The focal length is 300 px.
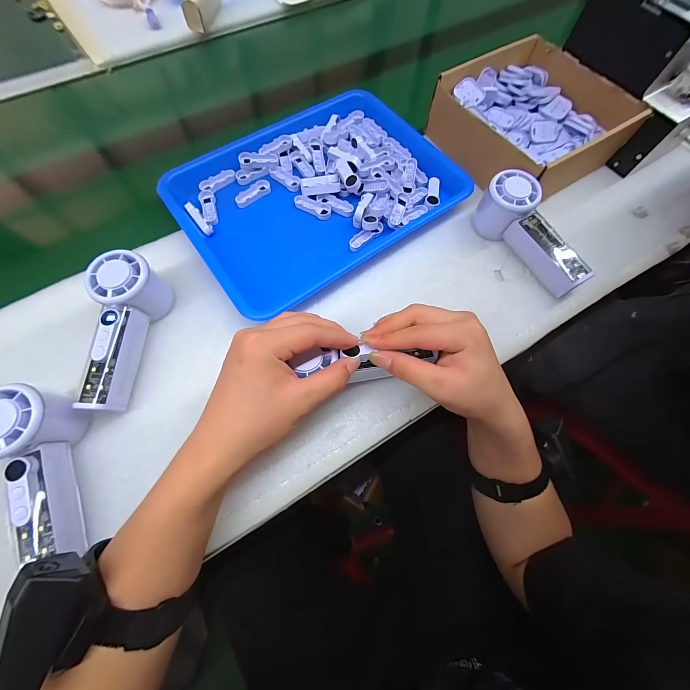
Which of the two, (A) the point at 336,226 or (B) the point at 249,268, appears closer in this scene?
(B) the point at 249,268

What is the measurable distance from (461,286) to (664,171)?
36.6 centimetres

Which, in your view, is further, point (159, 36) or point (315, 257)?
point (159, 36)

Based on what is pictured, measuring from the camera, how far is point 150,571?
0.189 m

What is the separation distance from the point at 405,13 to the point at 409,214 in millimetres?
736

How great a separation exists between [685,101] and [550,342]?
0.334 m

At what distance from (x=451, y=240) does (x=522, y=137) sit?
0.209 metres

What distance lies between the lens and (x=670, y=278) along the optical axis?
589 millimetres

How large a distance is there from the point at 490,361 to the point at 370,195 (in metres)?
0.261

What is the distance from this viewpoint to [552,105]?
0.430 meters

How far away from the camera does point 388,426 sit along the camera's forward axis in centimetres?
29.3

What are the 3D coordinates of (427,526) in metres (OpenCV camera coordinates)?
(0.114, 0.250, 0.411)

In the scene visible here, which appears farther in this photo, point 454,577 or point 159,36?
point 159,36

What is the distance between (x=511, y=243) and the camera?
0.366 metres

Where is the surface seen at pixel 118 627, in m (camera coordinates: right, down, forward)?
(-0.142, 0.176, 0.186)

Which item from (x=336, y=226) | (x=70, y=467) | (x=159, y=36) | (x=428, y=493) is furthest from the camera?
(x=159, y=36)

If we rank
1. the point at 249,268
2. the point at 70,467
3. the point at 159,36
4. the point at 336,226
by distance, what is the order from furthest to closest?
1. the point at 159,36
2. the point at 336,226
3. the point at 249,268
4. the point at 70,467

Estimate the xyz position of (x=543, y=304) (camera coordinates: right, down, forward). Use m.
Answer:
(0.231, -0.047, 0.348)

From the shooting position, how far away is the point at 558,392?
481 mm

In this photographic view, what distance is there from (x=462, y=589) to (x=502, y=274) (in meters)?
0.386

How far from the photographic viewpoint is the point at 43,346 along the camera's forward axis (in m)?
0.359

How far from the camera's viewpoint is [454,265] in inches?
14.53

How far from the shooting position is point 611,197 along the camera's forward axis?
16.73 inches
